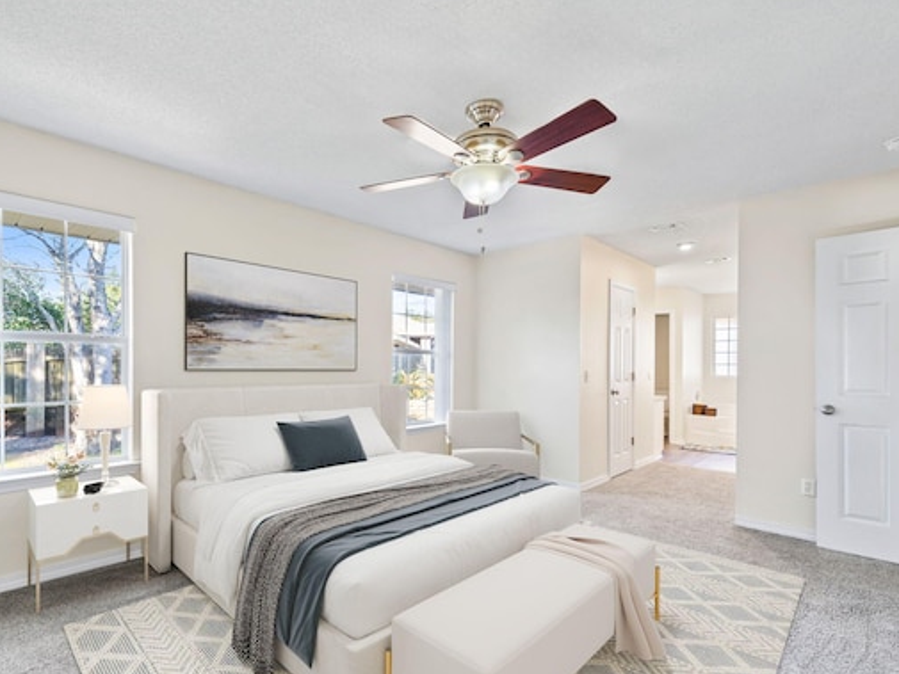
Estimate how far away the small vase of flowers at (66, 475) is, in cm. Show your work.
Endpoints: (66, 446), (66, 498)
True size ≈ 28.9 cm
Apparent size = 498 − 446 = 52 px
Focal length ≈ 470 px
Distance from the camera = focal length × true size ÷ apparent size = 470 × 28.9 ÷ 52 = 261.2 cm
